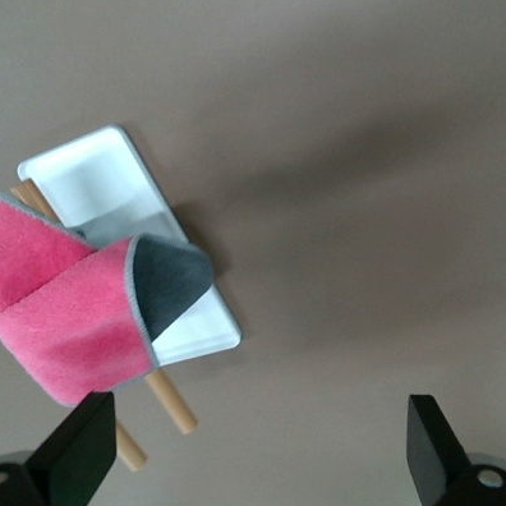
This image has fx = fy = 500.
What planar move lines the claw up with the white tray at (93, 179), no forward motion in cm? No need to be exact. Return JSON. Use signs: + is right and up.
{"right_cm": -16, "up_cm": 7}
How far forward along the approach axis does the white tray at (93, 179) sit relative to the gripper's fingertips in cm? No need to be exact. Return JSON.
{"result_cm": 26}
